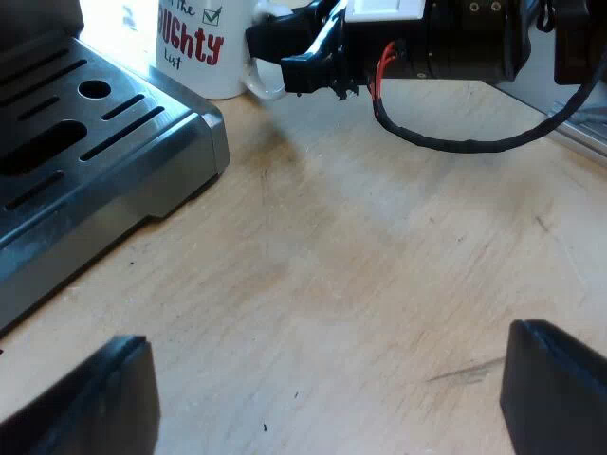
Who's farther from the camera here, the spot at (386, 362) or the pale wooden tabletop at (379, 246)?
The pale wooden tabletop at (379, 246).
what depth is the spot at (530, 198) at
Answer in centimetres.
Approximately 47.8 centimetres.
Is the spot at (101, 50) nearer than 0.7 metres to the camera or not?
Yes.
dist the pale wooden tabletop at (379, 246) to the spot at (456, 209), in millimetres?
Approximately 84 millimetres.
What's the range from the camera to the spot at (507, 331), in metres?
Approximately 0.383 metres.
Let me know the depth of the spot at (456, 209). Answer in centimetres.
Approximately 44.9 centimetres.
